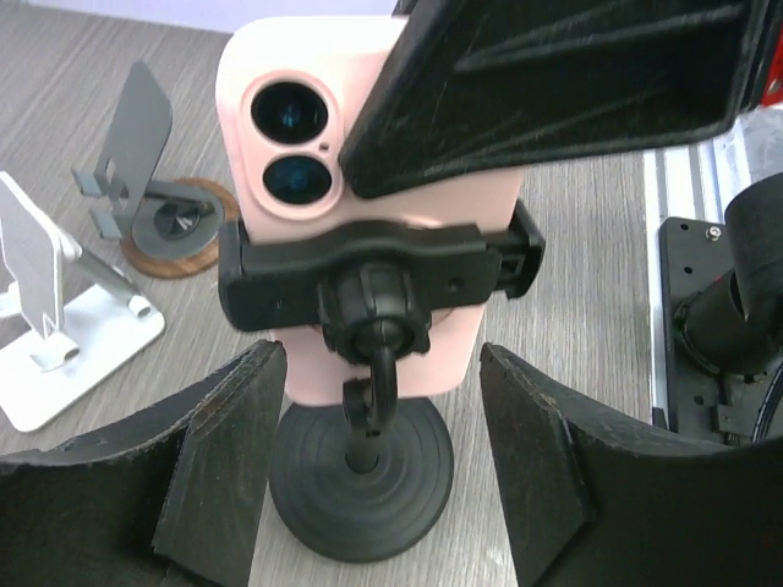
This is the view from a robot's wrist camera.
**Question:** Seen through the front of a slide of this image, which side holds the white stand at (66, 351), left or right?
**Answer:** left

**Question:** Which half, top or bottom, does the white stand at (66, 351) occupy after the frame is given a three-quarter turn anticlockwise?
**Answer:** top

